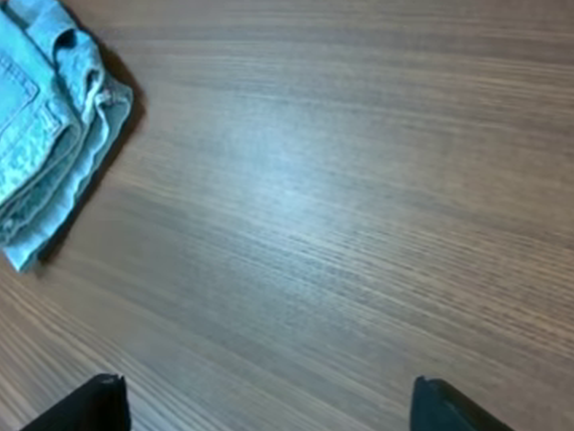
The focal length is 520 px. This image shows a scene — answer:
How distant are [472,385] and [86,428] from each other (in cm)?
25.0

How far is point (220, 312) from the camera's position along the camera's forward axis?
0.367 metres

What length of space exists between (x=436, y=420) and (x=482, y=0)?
0.312m

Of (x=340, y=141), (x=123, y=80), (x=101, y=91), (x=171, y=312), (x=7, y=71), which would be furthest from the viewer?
(x=7, y=71)

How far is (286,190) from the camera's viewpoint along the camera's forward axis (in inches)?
14.32

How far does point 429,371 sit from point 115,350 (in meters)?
0.244

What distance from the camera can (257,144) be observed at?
15.17 inches

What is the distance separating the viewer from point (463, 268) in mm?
297

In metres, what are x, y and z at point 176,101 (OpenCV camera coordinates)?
(-0.095, -0.097, 0.436)

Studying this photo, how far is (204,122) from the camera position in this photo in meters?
0.415

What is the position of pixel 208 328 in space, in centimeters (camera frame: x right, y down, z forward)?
(-5.7, 8.0, 36.9)

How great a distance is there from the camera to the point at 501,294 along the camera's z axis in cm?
28.4

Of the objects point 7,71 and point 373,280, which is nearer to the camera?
point 373,280

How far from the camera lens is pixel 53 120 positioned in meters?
0.430

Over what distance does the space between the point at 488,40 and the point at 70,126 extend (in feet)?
1.102

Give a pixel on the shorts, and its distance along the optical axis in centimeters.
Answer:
(19, 126), 47.7 centimeters

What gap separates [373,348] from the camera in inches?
12.20

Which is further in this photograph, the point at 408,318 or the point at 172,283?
the point at 172,283
